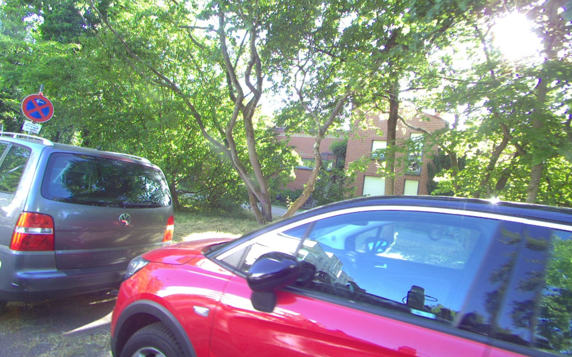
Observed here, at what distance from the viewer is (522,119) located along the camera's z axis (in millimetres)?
3820

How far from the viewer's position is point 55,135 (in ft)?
31.4

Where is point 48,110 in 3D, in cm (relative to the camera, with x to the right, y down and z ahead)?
(-543, -149, 701)

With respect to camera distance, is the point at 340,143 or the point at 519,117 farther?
the point at 340,143

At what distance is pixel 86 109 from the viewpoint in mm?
7856

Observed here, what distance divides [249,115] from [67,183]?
603 centimetres

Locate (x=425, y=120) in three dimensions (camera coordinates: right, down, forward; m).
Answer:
(1.84, -0.73, 4.03)

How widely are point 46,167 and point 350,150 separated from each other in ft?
62.0

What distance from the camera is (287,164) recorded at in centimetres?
1086

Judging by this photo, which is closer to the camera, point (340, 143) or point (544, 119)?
point (544, 119)

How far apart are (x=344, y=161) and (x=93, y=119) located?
16753mm

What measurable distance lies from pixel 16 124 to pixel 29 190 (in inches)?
576

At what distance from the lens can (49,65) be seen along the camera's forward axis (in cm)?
794

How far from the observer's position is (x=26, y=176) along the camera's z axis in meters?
2.55

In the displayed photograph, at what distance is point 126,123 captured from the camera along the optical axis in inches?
339

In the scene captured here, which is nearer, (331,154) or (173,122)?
(173,122)

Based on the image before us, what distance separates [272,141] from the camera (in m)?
9.68

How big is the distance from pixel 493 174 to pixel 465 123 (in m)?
4.04

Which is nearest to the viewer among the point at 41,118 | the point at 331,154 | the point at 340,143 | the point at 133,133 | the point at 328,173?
the point at 41,118

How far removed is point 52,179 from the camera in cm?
263

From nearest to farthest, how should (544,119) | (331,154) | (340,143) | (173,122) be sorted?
(544,119)
(173,122)
(340,143)
(331,154)

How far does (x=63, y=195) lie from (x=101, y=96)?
6683mm

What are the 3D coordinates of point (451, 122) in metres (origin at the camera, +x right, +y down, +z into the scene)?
(2.51, -0.82, 4.64)
